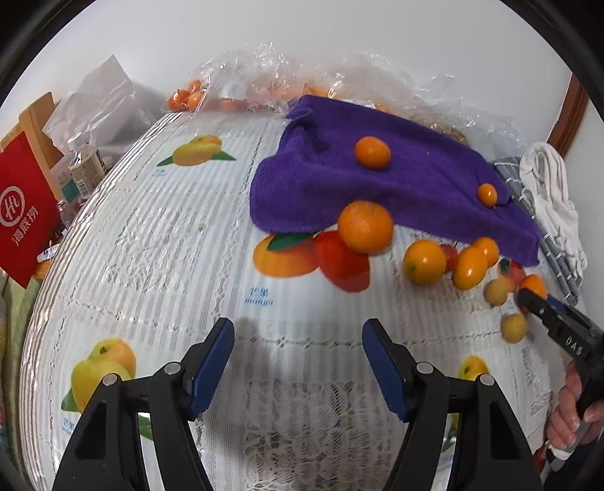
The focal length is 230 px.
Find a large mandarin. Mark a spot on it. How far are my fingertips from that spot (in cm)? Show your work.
Where the fingertips would meet: at (298, 322), depth ≈ 13.1 cm
Large mandarin: at (364, 227), depth ≈ 14.9 cm
Forward = object depth - fingertip depth = 14.9 - 13.1 = 1.8 cm
Right of the fingertips ≈ 4.4 cm
Down from the fingertips ≈ -5.8 cm
Straight-line distance = √(forward² + right² + down²) = √(1.8² + 4.4² + (-5.8)²) = 7.5 cm
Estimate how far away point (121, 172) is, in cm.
19.0
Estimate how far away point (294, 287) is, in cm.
14.5
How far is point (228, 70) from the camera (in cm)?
24.5
